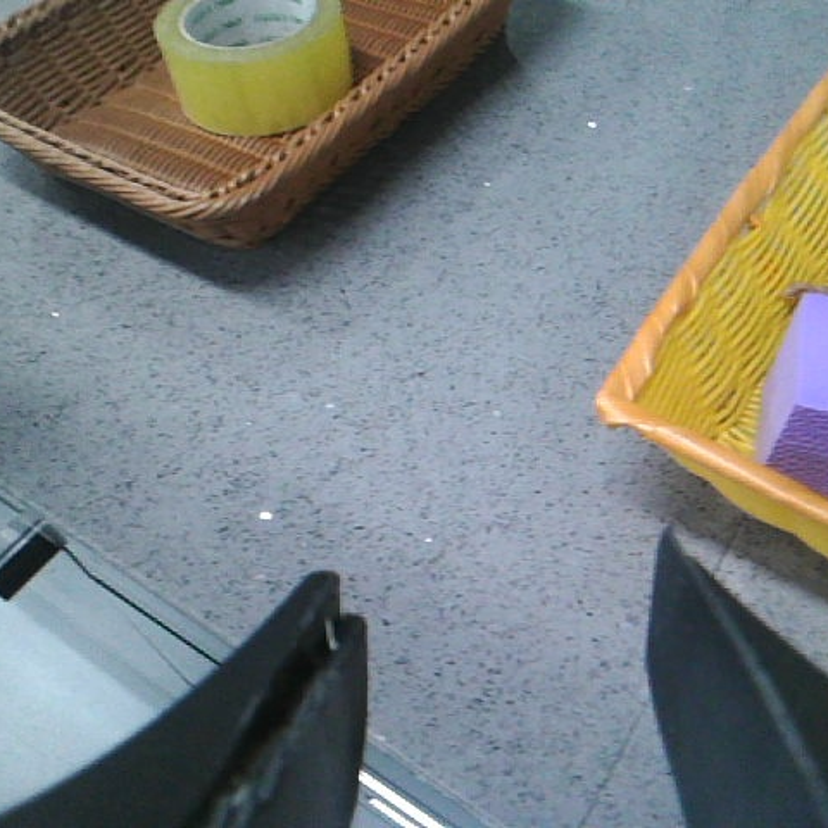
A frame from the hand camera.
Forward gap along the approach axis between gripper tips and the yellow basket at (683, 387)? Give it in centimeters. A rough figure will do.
Still 22 centimeters.
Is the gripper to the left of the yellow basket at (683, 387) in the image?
yep
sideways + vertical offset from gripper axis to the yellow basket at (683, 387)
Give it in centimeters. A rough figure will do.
Go 8 centimeters to the right and 5 centimeters down.
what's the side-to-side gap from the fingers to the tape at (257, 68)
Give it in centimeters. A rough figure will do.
13 centimeters to the left, more or less.
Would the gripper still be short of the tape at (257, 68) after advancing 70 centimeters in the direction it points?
nope
